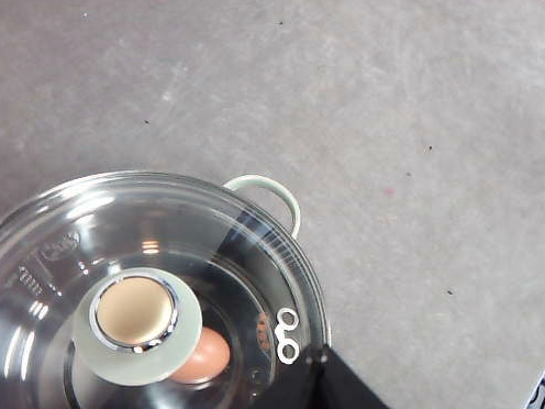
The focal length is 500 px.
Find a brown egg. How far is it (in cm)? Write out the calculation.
Pixel: (210, 358)
Opposite edges: (190, 382), (221, 336)
Size in the image = sqrt((221 - 190)**2 + (382 - 336)**2) = 55 px
Real size ~ 3.9 cm
Distance from the camera = focal length * real size / size in the image = 500 * 3.9 / 55 = 35.5 cm
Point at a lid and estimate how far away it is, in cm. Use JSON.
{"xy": [124, 278], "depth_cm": 27.7}
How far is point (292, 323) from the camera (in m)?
0.36
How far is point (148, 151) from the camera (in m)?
0.52
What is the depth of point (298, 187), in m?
0.55
